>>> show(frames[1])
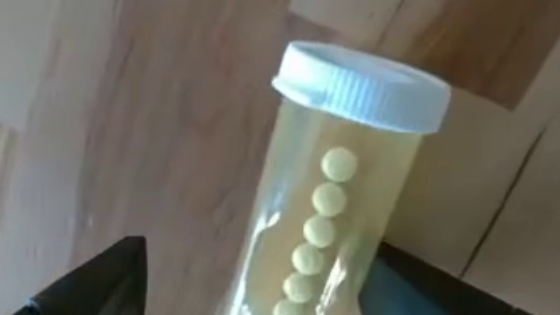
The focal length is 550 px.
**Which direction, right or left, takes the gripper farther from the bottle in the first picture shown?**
left

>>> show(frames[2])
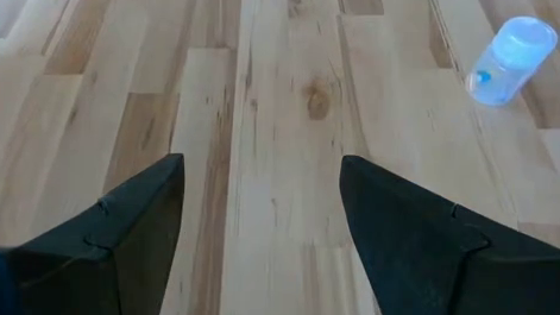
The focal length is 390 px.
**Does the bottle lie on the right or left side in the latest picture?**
right

